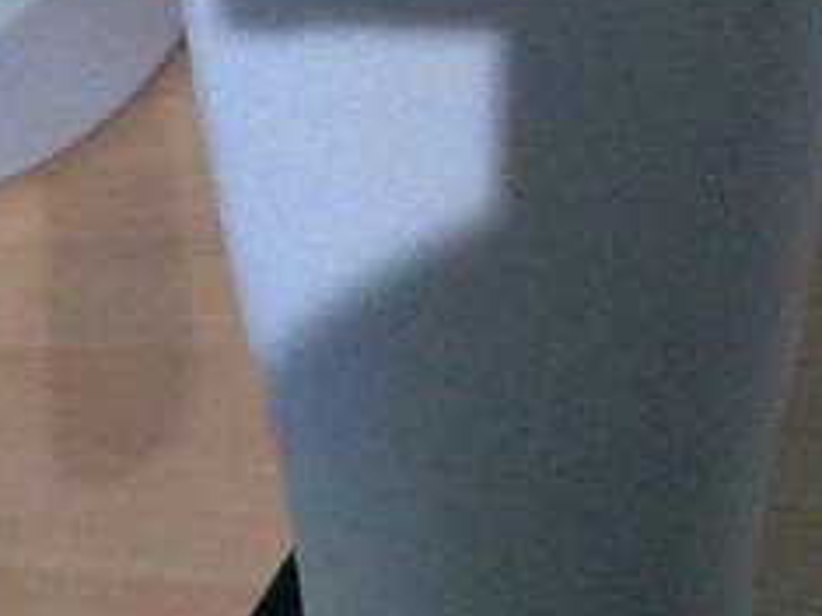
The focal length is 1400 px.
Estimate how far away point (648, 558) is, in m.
0.068
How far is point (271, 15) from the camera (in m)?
0.072
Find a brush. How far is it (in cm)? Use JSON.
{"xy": [470, 267], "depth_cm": 6.8}
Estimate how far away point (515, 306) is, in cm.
6.7
